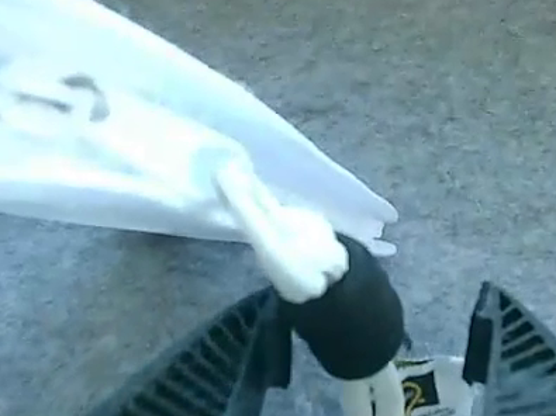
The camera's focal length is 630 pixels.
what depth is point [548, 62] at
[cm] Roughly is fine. 33 cm
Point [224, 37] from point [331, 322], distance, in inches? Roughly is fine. 14 in
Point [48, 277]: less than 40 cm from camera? yes
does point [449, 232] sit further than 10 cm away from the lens yes
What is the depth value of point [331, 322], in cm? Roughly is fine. 11 cm
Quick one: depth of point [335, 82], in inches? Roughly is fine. 14 in
